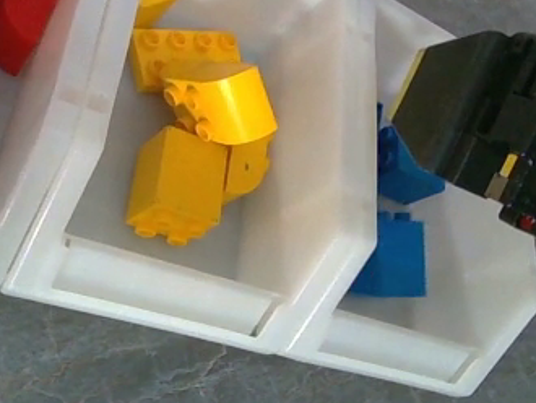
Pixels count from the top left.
Is the width of the yellow brick at (x=176, y=203) smaller than 0.9 in? Return a boolean.

False

If the robot picked up the blue lego at (x=395, y=268), would it need to carry it left or right to reach the yellow brick at (x=176, y=203)?

left

relative to the yellow brick at (x=176, y=203), is the blue lego at (x=395, y=268) down or up in the photo

down

